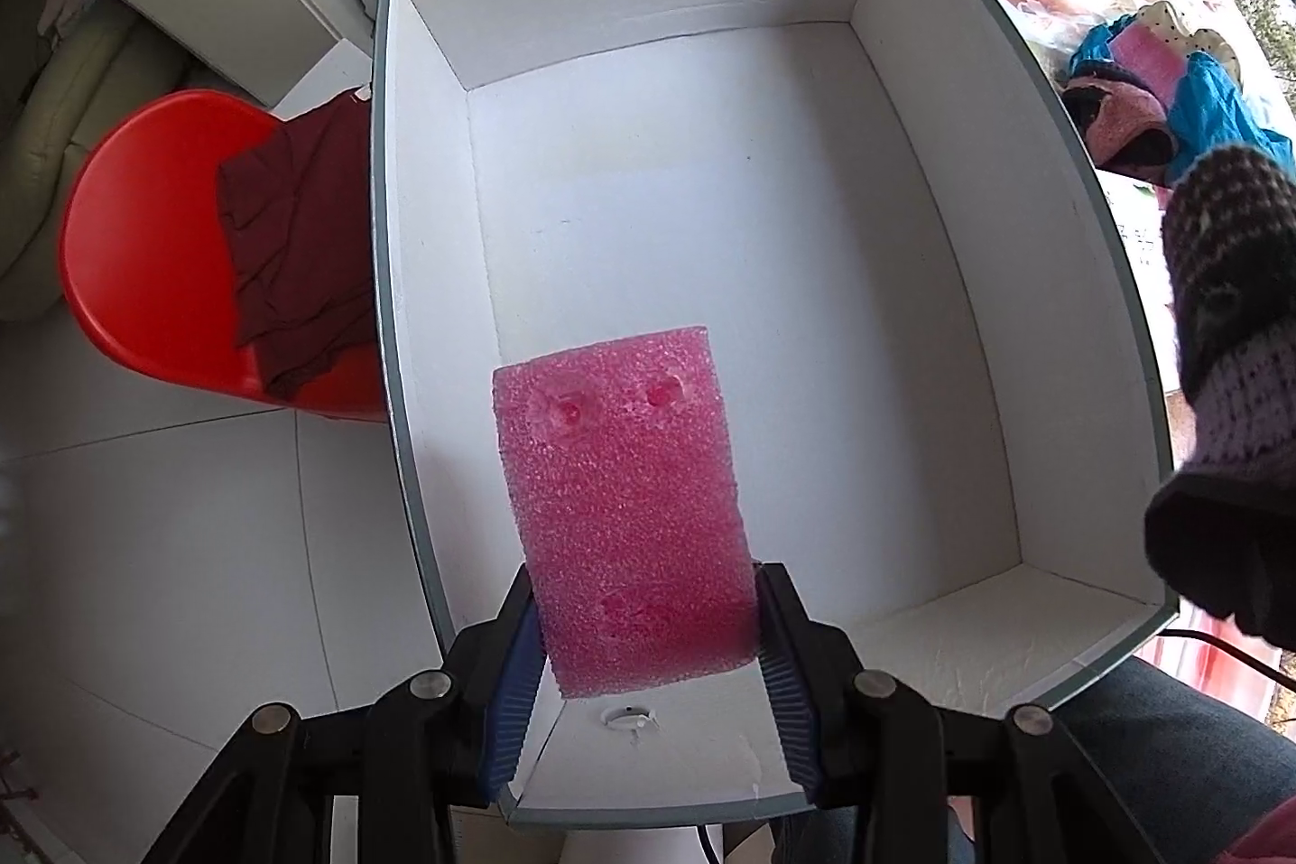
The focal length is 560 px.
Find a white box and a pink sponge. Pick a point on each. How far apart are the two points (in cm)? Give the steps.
White box: pixel (746, 106), depth ≈ 21.5 cm
Pink sponge: pixel (611, 432), depth ≈ 10.2 cm
Gap across the image ≈ 15.7 cm
Depth gap = 21.5 - 10.2 = 11.3 cm
Straight-line distance = √(gap across the image² + depth gap²) = √(15.7² + 11.3²) = 19.3 cm
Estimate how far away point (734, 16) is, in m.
0.205
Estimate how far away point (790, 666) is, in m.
0.086
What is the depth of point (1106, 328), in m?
0.124
